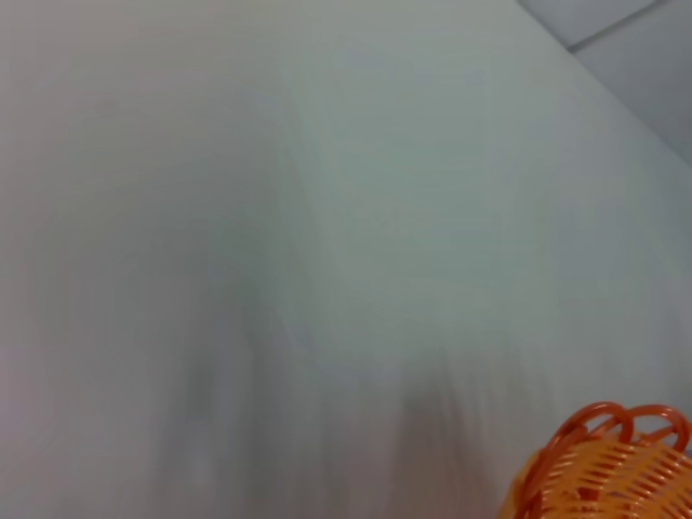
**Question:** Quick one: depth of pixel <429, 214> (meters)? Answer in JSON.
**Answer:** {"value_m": 0.29}

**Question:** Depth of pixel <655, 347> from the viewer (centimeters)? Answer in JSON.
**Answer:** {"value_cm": 46}

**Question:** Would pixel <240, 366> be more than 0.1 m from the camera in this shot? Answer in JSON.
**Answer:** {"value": true}

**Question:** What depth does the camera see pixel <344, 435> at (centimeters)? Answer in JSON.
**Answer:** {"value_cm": 21}

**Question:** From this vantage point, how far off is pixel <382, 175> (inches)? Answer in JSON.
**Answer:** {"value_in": 11}

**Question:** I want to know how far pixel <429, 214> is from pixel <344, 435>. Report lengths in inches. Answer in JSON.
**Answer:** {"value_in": 5}

